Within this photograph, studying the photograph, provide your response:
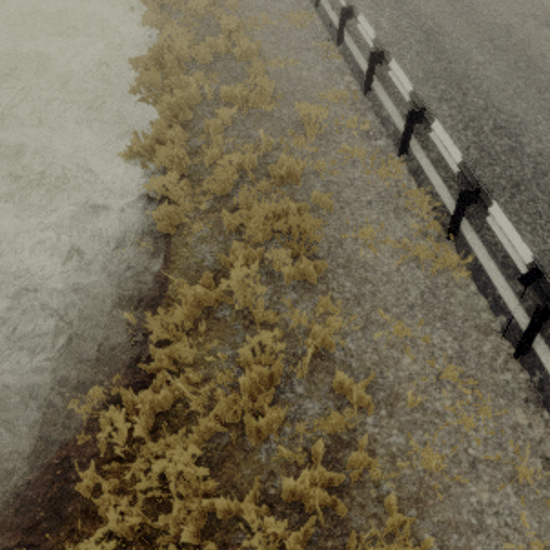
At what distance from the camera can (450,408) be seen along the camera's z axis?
625 cm

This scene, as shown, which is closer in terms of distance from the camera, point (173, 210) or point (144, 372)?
point (144, 372)

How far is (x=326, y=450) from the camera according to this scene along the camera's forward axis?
5995mm

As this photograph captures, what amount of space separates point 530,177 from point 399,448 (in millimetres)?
5128

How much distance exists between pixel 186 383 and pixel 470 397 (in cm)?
305

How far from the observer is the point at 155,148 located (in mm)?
8679

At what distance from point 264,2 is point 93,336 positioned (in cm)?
958

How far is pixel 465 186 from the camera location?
25.6 feet

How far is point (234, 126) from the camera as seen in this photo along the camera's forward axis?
31.8 ft

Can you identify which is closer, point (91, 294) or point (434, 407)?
point (434, 407)

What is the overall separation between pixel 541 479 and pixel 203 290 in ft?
13.5

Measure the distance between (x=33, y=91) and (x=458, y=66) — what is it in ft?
26.8

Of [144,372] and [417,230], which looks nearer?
[144,372]

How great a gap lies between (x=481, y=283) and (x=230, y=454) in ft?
12.3

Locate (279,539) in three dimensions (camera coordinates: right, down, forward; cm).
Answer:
(10, 224, 549)

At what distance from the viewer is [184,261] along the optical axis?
782 centimetres

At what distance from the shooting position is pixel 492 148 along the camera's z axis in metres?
9.28

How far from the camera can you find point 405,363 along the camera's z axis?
6.67m

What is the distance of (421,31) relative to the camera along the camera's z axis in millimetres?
12279

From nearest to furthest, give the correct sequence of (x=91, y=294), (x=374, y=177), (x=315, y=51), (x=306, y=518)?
1. (x=306, y=518)
2. (x=91, y=294)
3. (x=374, y=177)
4. (x=315, y=51)

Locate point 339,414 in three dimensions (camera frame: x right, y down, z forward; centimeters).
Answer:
(66, 130, 581)

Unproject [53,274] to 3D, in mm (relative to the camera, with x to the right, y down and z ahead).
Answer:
(-2692, -83, 7909)

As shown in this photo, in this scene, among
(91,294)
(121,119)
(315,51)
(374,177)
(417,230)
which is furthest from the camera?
(315,51)
